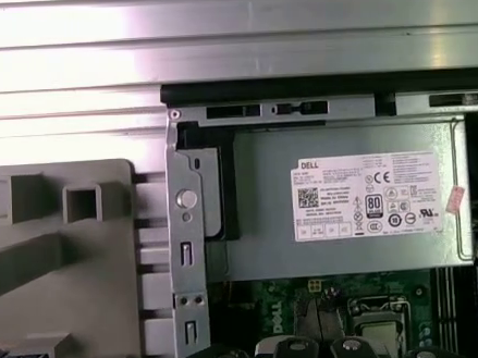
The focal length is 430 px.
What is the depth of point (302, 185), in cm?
22.4
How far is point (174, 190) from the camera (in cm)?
20.9
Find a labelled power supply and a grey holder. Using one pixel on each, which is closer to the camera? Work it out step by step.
Labelled power supply: at (345, 196), depth ≈ 22.4 cm
Grey holder: at (74, 317), depth ≈ 36.7 cm
Comparison: 22.4 < 36.7
Closer to the camera: labelled power supply
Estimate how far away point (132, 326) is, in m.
0.369
